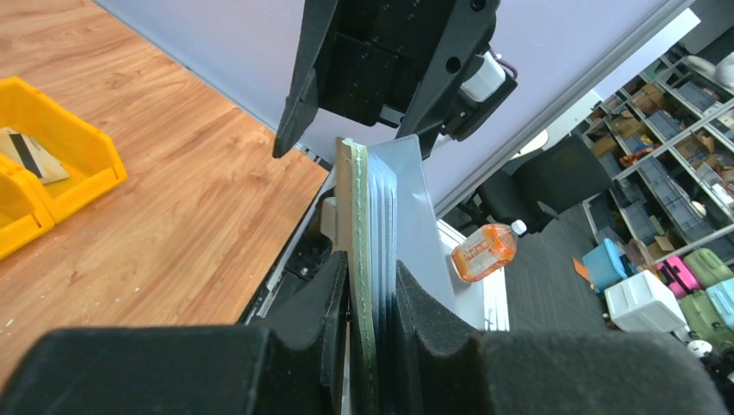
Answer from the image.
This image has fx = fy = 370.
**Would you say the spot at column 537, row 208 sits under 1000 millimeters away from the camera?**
No.

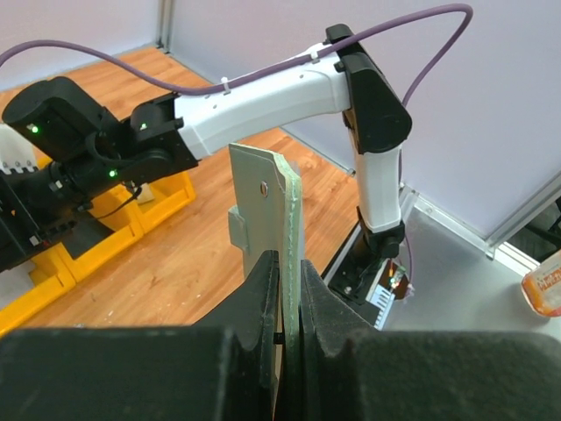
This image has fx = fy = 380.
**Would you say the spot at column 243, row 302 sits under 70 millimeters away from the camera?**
No.

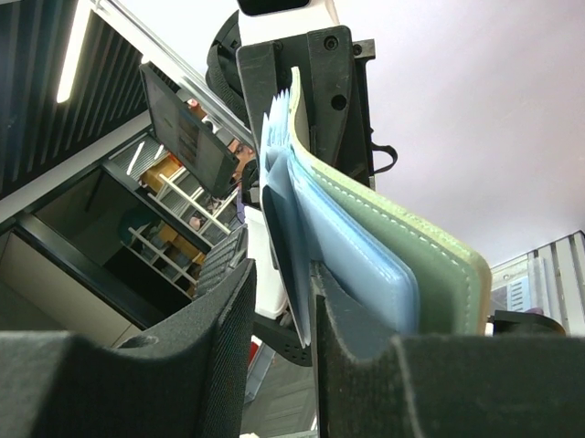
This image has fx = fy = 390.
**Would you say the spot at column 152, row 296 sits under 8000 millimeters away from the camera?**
Yes.

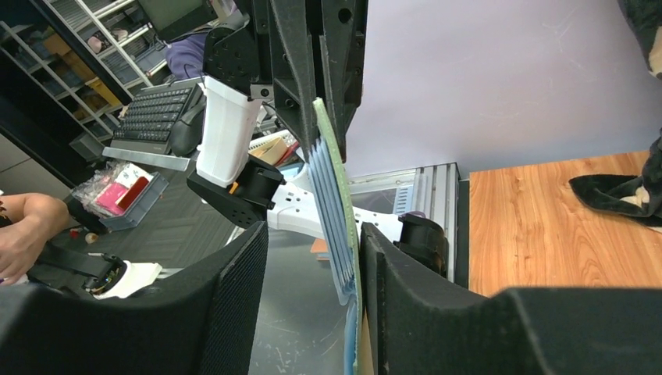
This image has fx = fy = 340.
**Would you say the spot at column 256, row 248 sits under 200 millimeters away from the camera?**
Yes.

